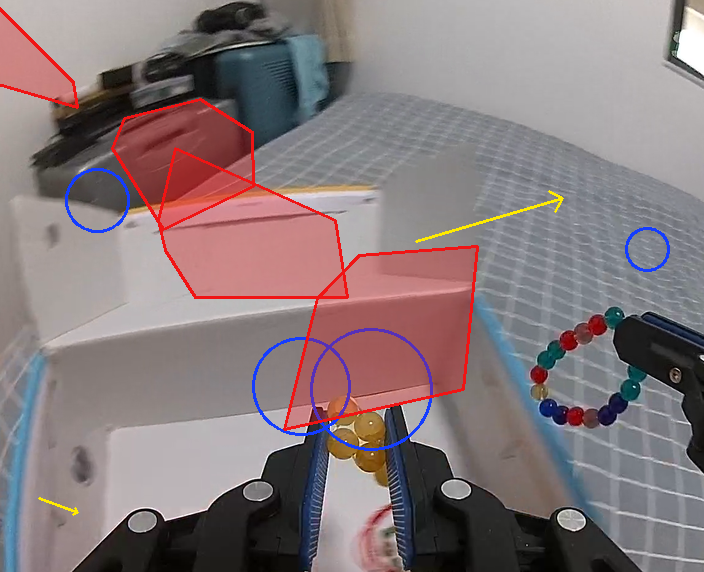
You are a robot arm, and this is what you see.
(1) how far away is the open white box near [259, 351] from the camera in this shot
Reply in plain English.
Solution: Looking through the camera, the open white box near [259, 351] is about 0.267 metres away.
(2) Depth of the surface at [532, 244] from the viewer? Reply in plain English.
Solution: Seen from the camera, the surface at [532, 244] lies at a depth of 0.605 metres.
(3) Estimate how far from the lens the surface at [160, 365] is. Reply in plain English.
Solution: Seen from the camera, the surface at [160, 365] lies at a depth of 0.250 metres.
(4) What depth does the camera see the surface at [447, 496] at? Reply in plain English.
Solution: The picture puts the surface at [447, 496] at a depth of 0.067 metres.
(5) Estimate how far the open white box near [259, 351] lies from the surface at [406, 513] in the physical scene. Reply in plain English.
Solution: Straight-line distance, the surface at [406, 513] to the open white box near [259, 351]: 0.215 metres.
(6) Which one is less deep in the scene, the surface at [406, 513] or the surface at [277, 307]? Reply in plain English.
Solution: In the comparison between the surface at [406, 513] and the surface at [277, 307], the closer to the camera is the surface at [406, 513].
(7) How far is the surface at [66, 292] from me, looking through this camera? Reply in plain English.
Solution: In this image, the depth of the surface at [66, 292] is roughly 0.258 metres.
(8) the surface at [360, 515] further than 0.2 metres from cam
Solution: yes
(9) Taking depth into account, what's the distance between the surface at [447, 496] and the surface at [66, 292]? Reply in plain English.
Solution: A string stretched from the surface at [447, 496] to the surface at [66, 292] would measure 0.330 metres.
